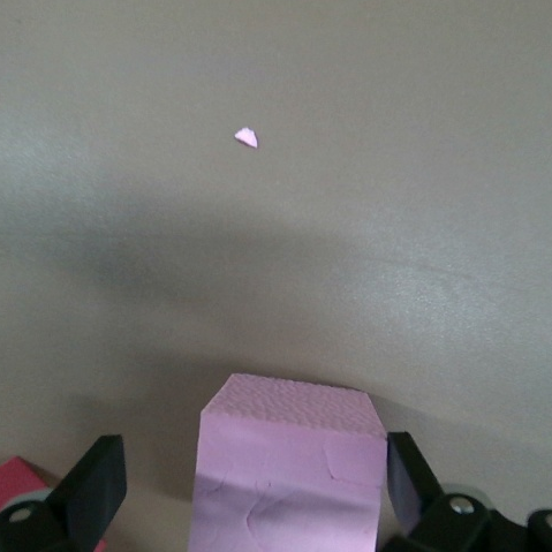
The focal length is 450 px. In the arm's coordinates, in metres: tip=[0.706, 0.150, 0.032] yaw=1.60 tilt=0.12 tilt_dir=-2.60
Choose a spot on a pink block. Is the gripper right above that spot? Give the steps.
Pink block: at (289, 460)
Where the gripper would land: (256, 439)
Offset right in the picture ≈ 0.013 m
Offset up in the picture ≈ 0.005 m (as if seen from straight overhead; perspective puts the point's pixel below the landing spot)
Picture right, in the arm's axes = (cos(yaw), sin(yaw)) = (cos(1.60), sin(1.60)) = (-0.029, 1.000)
Picture up, in the arm's axes = (-sin(yaw), cos(yaw)) = (-1.000, -0.029)
Move = offset right * picture right + offset up * picture up = 0.013 * (-0.029, 1.000) + 0.005 * (-1.000, -0.029) = (-0.005, 0.013) m
Goal = tip + move = (0.706, 0.150) + (-0.005, 0.013) = (0.701, 0.163) m
Length of the move = sqrt((-0.005)^2 + 0.013^2) = 0.014 m
Lined up (within 0.02 m)? 0.014 < 0.02, so yes
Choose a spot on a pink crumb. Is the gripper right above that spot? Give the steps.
Pink crumb: at (246, 137)
Where the gripper would land: (256, 439)
Offset right in the picture ≈ -0.007 m
Offset up in the picture ≈ 0.121 m
Picture right, in the arm's axes = (cos(yaw), sin(yaw)) = (cos(1.60), sin(1.60)) = (-0.029, 1.000)
Picture up, in the arm's axes = (-sin(yaw), cos(yaw)) = (-1.000, -0.029)
Move = offset right * picture right + offset up * picture up = -0.007 * (-0.029, 1.000) + 0.121 * (-1.000, -0.029) = (-0.121, -0.011) m
Goal = tip + move = (0.706, 0.150) + (-0.121, -0.011) = (0.585, 0.139) m
Length of the move = sqrt((-0.121)^2 + (-0.011)^2) = 0.121 m
Lined up (within 0.02 m)? 0.121 >= 0.02, so no
